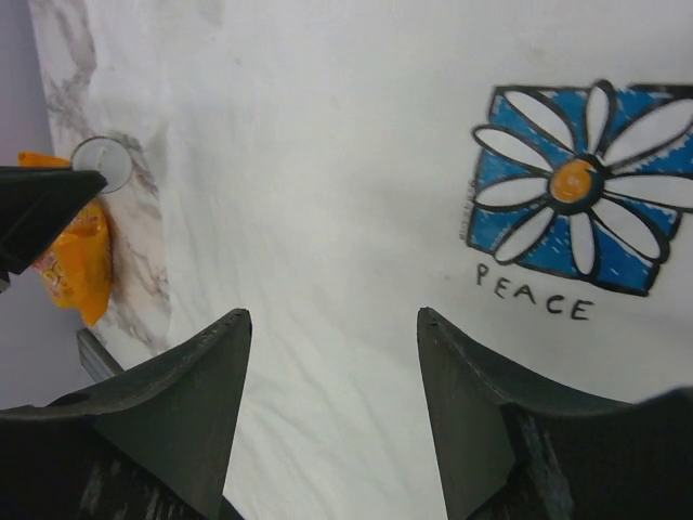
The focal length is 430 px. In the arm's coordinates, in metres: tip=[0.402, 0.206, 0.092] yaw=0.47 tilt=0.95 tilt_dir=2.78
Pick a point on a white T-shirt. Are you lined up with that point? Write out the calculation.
White T-shirt: pixel (326, 141)
Where the gripper would land, going straight down: (445, 276)
Offset right in the picture ≈ -0.076 m
Offset up in the picture ≈ 0.065 m
Picture right, in the arm's axes = (cos(yaw), sin(yaw)) = (cos(0.47), sin(0.47)) = (0.892, 0.453)
Picture up, in the arm's axes = (-sin(yaw), cos(yaw)) = (-0.453, 0.892)
Move = offset right × picture right + offset up × picture up = -0.076 × (0.892, 0.453) + 0.065 × (-0.453, 0.892) = (-0.097, 0.024) m
New position = tip + move = (0.402, 0.206) + (-0.097, 0.024) = (0.305, 0.230) m
Length of the move = √((-0.097)² + 0.024²) = 0.100 m
Lined up (within 0.02 m)? 0.100 ≥ 0.02, so no
